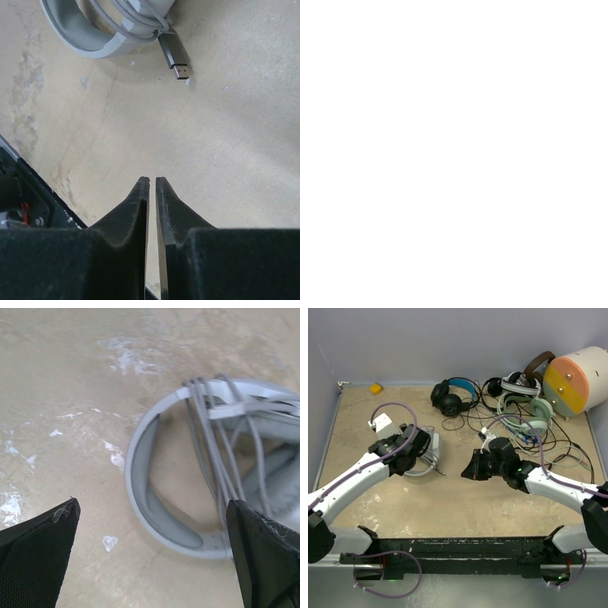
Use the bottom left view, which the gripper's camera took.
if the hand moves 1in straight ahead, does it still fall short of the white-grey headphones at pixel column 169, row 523 Yes
